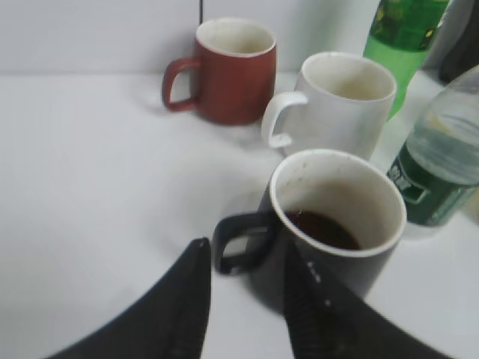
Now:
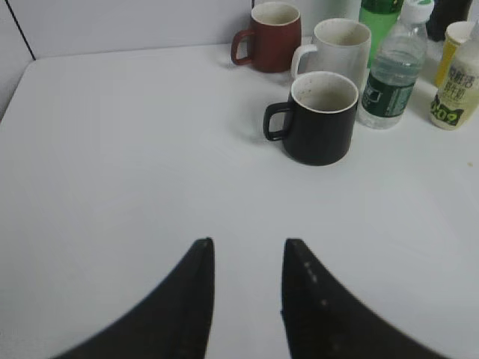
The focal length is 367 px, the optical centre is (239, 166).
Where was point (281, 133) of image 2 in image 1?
[245, 259]
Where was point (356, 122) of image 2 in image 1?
hidden
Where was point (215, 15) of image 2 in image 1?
[140, 30]
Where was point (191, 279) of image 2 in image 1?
on the gripper
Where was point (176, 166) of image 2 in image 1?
[21, 337]
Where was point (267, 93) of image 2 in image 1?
[220, 162]
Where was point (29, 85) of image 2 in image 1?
out of view
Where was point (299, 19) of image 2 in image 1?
[273, 49]
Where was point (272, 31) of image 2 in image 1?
[230, 63]
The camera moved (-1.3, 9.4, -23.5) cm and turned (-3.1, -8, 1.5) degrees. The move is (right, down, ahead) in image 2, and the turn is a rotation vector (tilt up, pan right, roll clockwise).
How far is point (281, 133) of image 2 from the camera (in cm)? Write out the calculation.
Same point in image 1: (245, 259)
Lens distortion: small
With the camera's turn undone = (245, 259) rotated by (3.1, 8, -1.5) degrees = (299, 238)
Shift in y = 238 − 133 = 105 px
Pixels from centre = 238 − 166 = 72 px
Depth = (focal length × move down − pixels from centre × move ahead) ÷ shift = (367 × 9.4 − 72 × (-23.5)) ÷ 105 = (3449.8 − (-1692)) ÷ 105 = 5141.8 ÷ 105 = 49.0 cm
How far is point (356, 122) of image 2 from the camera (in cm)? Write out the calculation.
Same point in image 1: hidden, so can't triangulate
Estimated depth ≈ 53.2 cm
